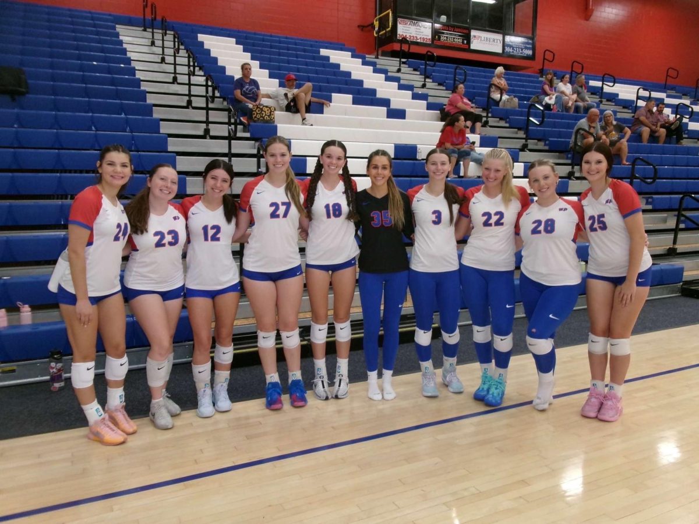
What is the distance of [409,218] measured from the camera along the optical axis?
302cm

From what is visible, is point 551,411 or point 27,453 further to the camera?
point 551,411

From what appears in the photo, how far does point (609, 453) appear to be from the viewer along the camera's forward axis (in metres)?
2.51

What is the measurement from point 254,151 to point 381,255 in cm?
376

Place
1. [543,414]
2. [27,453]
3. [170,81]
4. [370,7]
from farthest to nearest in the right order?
[370,7]
[170,81]
[543,414]
[27,453]

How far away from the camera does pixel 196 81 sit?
25.8 ft

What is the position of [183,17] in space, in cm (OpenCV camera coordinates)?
(-343, -506, 1073)

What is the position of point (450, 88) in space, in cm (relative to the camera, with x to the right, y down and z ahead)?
(212, -363, 1087)

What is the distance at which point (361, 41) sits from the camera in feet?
41.4

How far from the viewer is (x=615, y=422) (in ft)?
9.37

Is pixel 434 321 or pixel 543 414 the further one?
pixel 434 321

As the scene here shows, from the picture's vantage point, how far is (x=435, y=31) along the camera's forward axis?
1280 cm

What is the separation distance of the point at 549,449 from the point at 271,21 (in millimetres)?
11254

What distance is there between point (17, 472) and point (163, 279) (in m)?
1.06

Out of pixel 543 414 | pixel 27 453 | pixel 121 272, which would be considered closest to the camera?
pixel 27 453

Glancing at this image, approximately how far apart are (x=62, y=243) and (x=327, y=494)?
2.94 meters

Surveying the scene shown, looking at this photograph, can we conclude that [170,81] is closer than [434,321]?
No

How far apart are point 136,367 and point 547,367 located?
263 centimetres

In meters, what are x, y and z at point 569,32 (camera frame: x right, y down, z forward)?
(6.12, -6.37, 14.38)

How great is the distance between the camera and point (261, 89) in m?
8.05

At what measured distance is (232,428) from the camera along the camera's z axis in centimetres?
276

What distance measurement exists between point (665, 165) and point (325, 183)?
335 inches

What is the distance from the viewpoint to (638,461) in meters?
2.44
